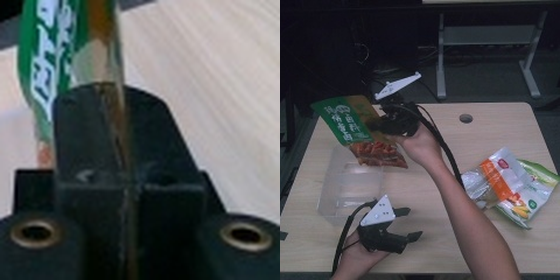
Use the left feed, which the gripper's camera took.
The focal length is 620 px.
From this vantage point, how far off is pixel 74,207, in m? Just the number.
0.078

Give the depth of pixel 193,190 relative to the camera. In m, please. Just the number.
0.079

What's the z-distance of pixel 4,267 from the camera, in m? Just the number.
0.065

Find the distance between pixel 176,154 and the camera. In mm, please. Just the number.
87

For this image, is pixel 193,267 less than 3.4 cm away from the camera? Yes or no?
No

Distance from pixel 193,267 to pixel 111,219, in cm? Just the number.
1.1

